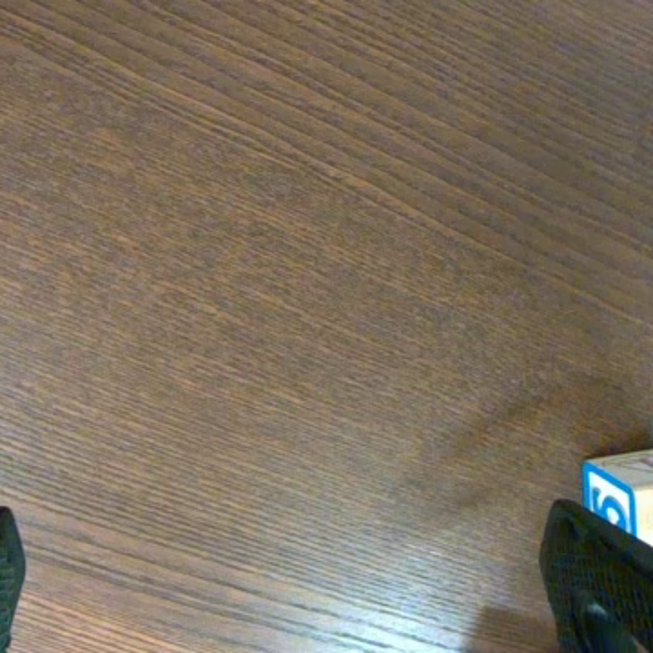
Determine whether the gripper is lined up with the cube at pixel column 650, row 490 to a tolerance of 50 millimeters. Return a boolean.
false
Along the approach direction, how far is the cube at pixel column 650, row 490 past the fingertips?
7.9 centimeters
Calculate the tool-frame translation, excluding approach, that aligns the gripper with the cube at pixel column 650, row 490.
12.0 centimeters right, then 6.0 centimeters down
